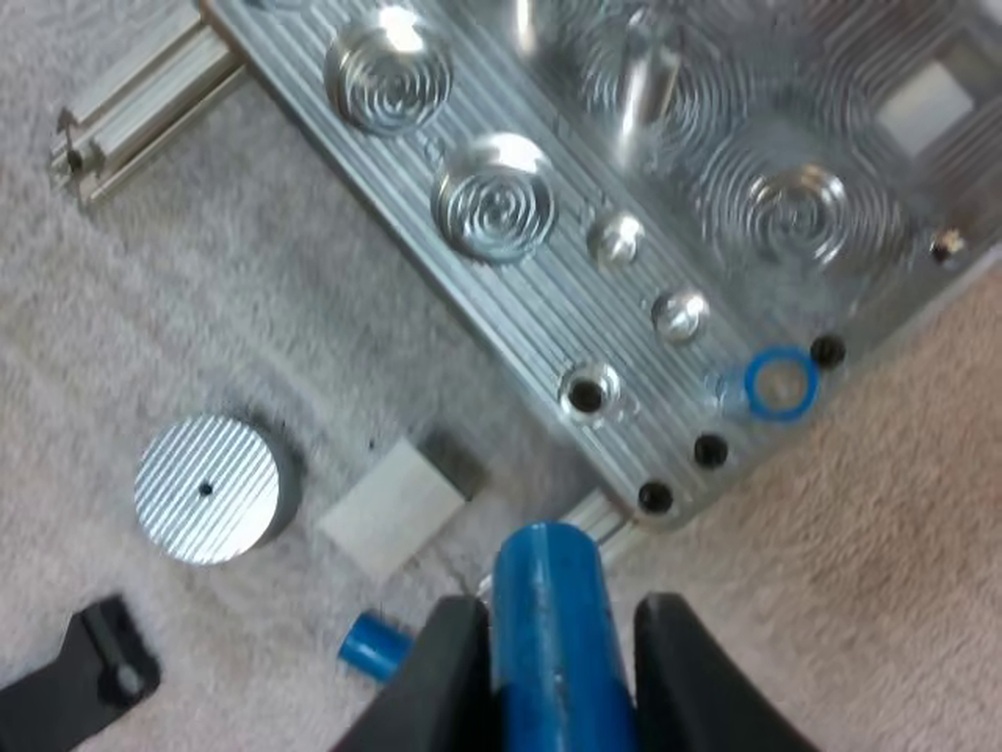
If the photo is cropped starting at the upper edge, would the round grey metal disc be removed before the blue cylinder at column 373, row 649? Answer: Yes.
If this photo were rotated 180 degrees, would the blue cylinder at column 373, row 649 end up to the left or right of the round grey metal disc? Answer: Left.
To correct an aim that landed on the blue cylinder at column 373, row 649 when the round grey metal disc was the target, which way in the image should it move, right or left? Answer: Left.
